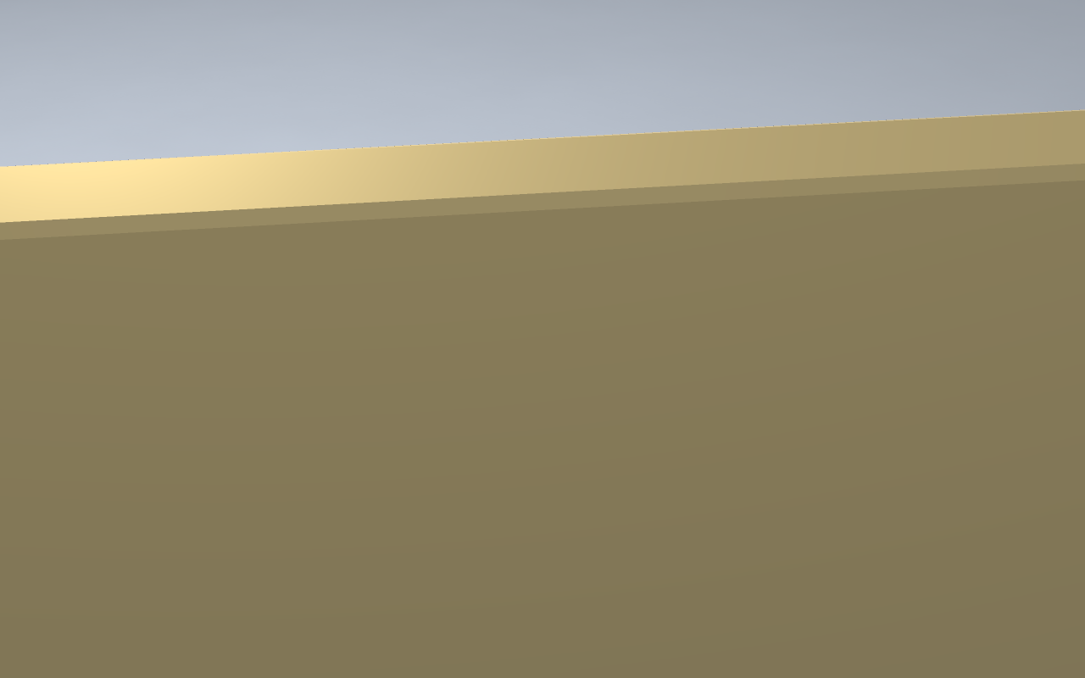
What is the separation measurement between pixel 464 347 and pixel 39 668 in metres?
0.073

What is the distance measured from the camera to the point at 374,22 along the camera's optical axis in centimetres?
86.4

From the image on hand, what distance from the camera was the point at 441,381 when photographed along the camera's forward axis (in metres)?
0.185

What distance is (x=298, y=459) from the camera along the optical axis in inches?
7.60

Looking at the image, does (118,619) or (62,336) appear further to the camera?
(118,619)

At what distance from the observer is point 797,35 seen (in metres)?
0.836

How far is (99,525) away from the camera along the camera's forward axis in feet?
0.655

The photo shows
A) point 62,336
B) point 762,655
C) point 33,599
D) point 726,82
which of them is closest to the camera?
point 62,336

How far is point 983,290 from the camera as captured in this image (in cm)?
18.1

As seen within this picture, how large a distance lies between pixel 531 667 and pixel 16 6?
0.729 metres

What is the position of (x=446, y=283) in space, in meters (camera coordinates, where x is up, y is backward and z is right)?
(0.005, -0.173, -0.008)

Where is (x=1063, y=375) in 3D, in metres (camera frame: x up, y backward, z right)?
(-0.004, -0.193, 0.050)

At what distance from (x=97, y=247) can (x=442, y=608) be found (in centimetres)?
7.0

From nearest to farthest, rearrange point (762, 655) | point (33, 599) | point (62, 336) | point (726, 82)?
point (62, 336)
point (33, 599)
point (762, 655)
point (726, 82)

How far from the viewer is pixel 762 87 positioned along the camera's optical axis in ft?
2.560

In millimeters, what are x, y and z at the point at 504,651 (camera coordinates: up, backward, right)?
(-36, -228, -4)

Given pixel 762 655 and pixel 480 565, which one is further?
pixel 762 655

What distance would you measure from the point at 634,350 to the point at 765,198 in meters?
0.023

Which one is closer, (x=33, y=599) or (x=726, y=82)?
(x=33, y=599)

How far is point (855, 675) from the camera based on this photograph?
0.791 ft

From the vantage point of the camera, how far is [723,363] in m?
0.186

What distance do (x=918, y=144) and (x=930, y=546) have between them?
0.203 feet

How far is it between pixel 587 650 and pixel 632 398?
0.050 m
